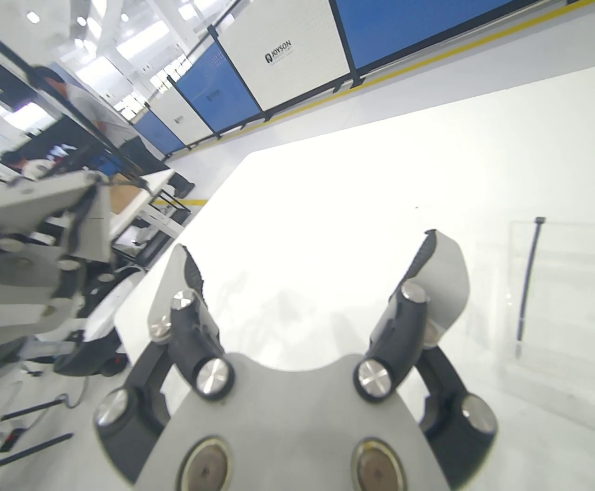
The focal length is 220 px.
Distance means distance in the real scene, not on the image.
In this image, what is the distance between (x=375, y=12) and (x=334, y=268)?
2374mm

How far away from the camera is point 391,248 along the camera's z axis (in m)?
0.243

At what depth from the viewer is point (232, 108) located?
9.475ft

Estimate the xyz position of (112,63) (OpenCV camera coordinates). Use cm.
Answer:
(-353.0, -318.7, 380.9)

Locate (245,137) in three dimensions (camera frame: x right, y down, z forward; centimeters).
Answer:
(-74.8, -130.1, 278.8)

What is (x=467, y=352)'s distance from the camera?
161 mm

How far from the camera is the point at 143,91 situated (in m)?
4.181

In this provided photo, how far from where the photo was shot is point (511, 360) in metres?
0.147

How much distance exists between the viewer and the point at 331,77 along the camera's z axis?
7.136 feet

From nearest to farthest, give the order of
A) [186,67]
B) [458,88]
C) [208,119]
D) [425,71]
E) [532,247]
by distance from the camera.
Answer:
[532,247], [458,88], [425,71], [186,67], [208,119]

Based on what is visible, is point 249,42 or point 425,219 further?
point 249,42

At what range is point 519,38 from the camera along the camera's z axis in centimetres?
131.7

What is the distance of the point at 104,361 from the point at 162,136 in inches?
158.52

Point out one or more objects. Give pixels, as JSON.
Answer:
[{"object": "zip tie", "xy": [528, 280]}, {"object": "clear panel", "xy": [567, 302]}]

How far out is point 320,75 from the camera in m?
2.195

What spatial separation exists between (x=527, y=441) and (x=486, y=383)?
31 millimetres

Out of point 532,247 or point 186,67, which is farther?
point 186,67

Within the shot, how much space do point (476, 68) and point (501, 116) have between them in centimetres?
169.1
